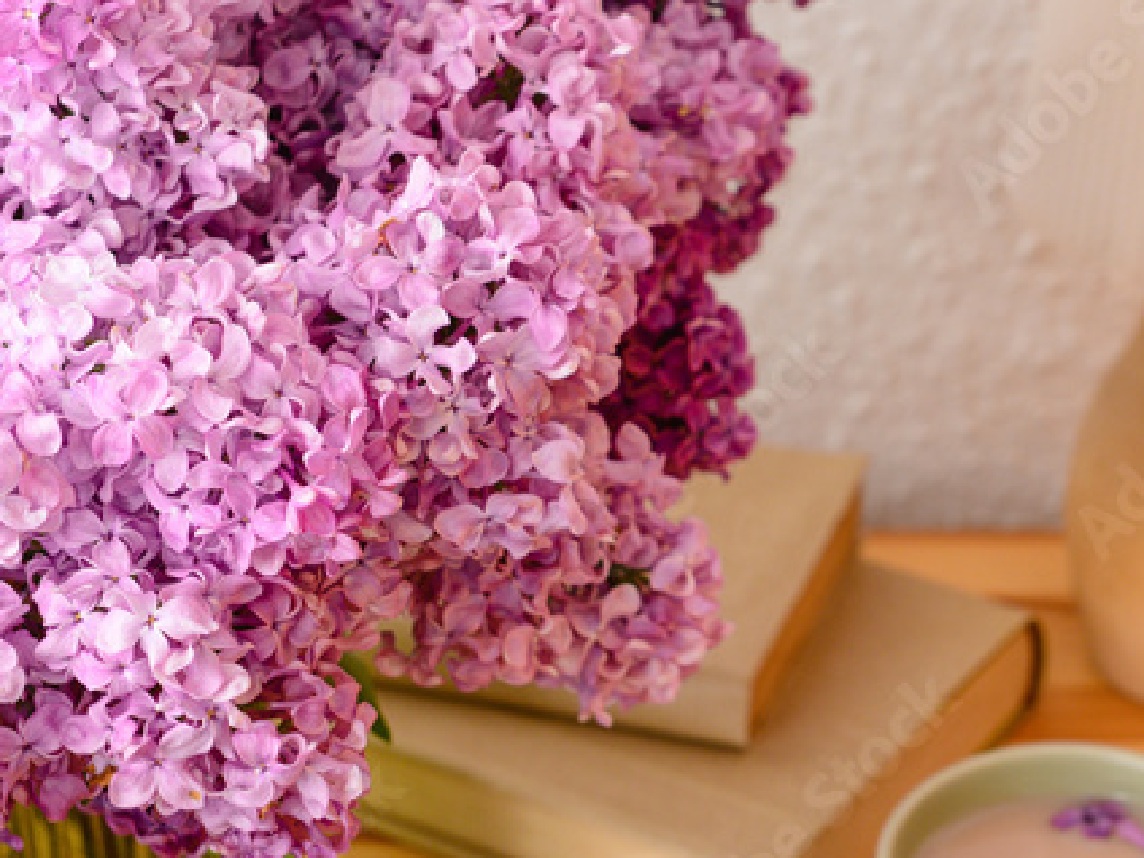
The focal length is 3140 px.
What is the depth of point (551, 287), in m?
0.602
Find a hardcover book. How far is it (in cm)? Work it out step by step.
Location: (713, 799)
Edges: (368, 826), (1032, 697)
Apparent span = √((1032 − 368)² + (826 − 697)²) = 676 px
Real span ≈ 17.9 cm
Distance = focal length × real span ÷ apparent span = 3140 × 17.9 ÷ 676 = 83.1 cm
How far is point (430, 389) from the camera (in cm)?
59.7
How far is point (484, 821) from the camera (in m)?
0.837
